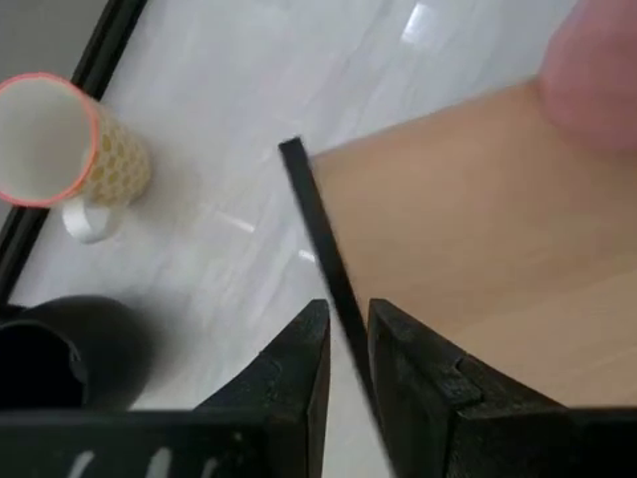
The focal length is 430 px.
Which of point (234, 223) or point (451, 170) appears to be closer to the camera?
point (451, 170)

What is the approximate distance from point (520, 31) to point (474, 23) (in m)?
0.039

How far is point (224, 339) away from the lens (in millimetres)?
374

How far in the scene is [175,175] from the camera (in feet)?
1.245

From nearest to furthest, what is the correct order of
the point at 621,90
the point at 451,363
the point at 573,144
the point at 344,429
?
the point at 451,363 → the point at 621,90 → the point at 573,144 → the point at 344,429

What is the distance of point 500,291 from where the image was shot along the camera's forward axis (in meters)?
0.219

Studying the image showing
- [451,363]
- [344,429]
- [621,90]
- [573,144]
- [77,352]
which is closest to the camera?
[451,363]

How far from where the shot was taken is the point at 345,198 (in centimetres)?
22.4

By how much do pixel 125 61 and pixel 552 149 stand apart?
0.354 m

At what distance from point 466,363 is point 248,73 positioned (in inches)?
14.20

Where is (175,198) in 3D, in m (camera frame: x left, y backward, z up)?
(0.126, -0.379, 0.036)

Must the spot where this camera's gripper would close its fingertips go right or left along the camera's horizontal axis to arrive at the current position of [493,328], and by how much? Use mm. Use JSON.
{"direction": "right", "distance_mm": 79}

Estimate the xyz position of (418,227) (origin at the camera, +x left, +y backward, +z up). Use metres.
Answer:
(-0.052, -0.222, 0.006)

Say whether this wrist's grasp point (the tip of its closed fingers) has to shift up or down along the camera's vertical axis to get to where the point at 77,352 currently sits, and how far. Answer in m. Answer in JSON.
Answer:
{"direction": "down", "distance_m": 0.052}

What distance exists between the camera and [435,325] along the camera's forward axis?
0.220 m

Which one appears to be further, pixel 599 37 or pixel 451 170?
pixel 451 170

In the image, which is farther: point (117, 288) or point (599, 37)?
point (117, 288)

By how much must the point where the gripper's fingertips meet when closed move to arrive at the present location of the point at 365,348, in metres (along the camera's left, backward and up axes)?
(-0.010, -0.076, -0.027)

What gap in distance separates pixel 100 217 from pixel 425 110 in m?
0.272

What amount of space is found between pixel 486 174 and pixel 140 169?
0.873ft

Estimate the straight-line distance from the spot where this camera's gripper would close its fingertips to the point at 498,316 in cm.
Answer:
13.8

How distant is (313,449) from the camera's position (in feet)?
0.196

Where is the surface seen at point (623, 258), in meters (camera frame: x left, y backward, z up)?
(-0.155, -0.216, -0.010)

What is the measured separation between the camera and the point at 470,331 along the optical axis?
21.9 cm

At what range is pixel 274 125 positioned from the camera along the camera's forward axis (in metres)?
0.375

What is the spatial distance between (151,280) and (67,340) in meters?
0.113

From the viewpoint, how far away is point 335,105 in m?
0.372
